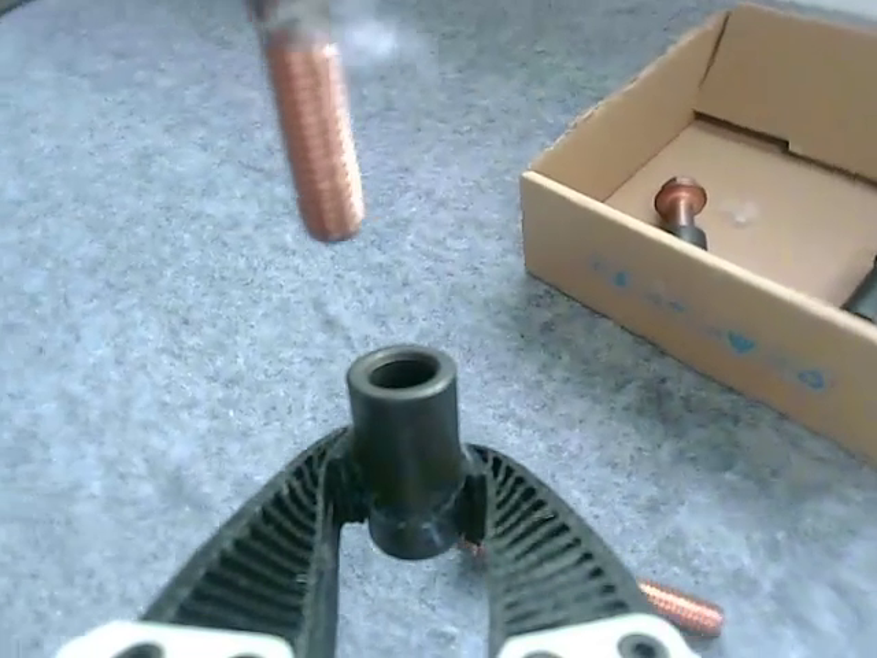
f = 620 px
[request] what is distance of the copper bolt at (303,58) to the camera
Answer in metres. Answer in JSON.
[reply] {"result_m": 0.076}
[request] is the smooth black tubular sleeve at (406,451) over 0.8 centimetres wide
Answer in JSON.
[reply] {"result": true}
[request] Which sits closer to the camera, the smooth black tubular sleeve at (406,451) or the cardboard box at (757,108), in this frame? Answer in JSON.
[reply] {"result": "smooth black tubular sleeve"}
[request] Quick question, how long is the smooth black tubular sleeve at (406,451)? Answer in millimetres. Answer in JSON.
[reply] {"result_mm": 38}
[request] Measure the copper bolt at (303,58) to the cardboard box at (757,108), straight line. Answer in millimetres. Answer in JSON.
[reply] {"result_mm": 273}
